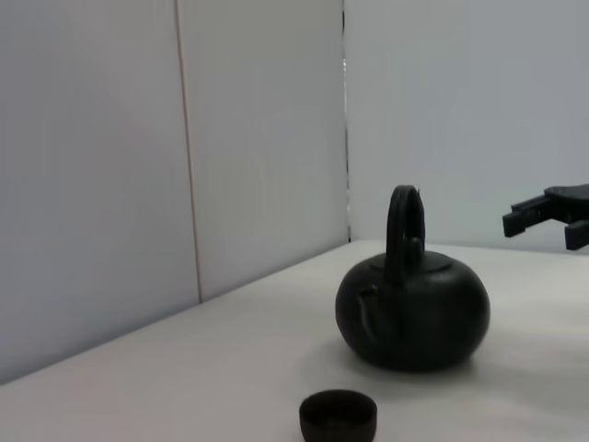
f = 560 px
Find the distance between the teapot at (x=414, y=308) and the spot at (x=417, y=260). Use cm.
Roughly 5.3 cm.
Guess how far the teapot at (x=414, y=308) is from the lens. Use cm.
Roughly 44.8 cm.
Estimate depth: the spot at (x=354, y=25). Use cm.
Roughly 94.3 cm.
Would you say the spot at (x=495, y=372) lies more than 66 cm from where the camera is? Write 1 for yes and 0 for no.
0
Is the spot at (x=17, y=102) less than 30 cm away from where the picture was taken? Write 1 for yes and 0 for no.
0
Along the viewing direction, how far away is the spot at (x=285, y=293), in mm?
Roughly 727 mm.
